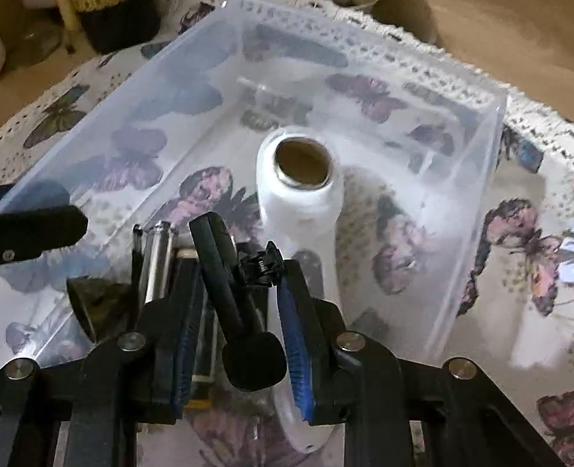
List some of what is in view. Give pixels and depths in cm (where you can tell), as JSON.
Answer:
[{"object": "clear plastic bin", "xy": [367, 48]}, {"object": "silver pen", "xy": [157, 259], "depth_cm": 16.7}]

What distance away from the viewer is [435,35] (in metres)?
0.298

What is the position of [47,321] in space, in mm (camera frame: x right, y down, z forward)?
(-123, 51, 163)

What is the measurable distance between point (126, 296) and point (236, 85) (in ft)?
0.539

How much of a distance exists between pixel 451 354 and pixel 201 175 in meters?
0.170

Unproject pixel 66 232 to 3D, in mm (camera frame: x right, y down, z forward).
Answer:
(-86, 2, 129)

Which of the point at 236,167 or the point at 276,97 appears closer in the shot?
the point at 236,167

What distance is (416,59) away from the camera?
161 mm

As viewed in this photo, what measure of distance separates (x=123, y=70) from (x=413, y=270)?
253 millimetres

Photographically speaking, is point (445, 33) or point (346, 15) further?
point (445, 33)

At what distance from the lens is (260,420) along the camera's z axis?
0.501 feet

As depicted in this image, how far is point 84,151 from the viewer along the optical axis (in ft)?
0.459

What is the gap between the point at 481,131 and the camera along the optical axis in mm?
164

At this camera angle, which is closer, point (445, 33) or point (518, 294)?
point (518, 294)

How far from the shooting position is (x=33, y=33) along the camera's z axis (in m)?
0.305

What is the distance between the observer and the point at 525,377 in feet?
0.537

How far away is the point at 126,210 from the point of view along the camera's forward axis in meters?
0.195

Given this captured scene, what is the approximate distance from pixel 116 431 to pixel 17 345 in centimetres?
15.3
